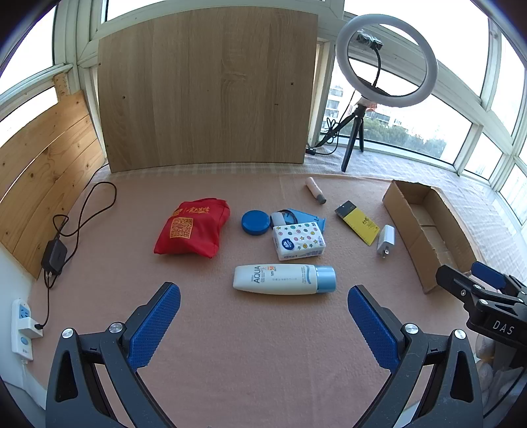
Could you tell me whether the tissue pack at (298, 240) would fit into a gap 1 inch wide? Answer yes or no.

no

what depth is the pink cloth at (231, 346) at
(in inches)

Maybe 8.9 inches.

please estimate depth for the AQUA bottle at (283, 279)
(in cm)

Its depth is about 26.7 centimeters.

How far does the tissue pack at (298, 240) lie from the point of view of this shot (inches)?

It's roughly 12.2 inches from the lens.

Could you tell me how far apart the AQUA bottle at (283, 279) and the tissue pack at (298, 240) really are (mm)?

71 millimeters or so.

